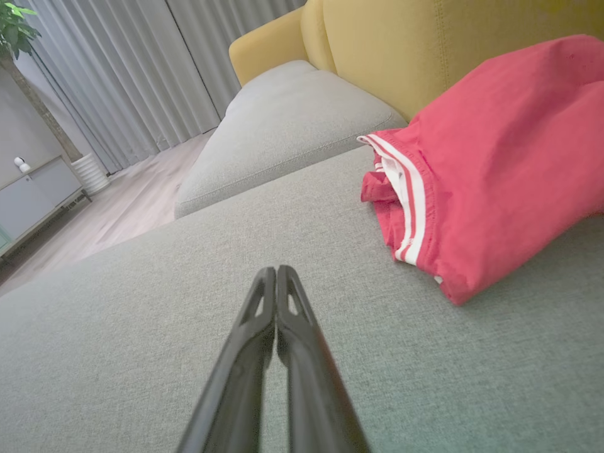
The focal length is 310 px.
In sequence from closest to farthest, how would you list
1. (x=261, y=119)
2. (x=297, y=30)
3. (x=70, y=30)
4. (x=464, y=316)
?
(x=464, y=316) < (x=261, y=119) < (x=297, y=30) < (x=70, y=30)

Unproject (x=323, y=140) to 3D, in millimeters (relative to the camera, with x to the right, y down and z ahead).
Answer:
(43, -176, 660)

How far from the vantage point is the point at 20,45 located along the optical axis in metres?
2.579

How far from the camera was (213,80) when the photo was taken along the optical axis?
11.637 ft

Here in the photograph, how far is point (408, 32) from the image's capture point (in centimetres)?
59.0

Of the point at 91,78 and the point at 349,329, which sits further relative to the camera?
the point at 91,78

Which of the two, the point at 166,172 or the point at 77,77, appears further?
the point at 77,77

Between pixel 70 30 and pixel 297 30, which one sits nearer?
pixel 297 30

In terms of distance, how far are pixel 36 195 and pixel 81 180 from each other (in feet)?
1.989

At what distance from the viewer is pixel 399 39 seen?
2.080ft

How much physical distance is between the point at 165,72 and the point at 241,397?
4093 mm

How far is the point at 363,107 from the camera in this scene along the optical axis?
725 millimetres

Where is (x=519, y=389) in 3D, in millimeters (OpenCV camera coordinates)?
(103, 77, 147)

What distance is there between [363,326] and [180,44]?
397.1 cm

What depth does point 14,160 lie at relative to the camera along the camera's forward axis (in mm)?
2560

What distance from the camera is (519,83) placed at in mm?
231

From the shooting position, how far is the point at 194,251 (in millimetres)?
338

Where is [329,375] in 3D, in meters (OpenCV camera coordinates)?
(0.006, 0.031, 0.064)

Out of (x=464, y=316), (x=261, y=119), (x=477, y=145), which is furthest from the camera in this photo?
(x=261, y=119)

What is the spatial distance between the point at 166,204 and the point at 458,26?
1.784 m

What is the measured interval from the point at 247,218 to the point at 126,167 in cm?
419.2

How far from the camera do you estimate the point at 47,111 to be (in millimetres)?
2928

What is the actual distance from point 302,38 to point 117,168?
2.809 m
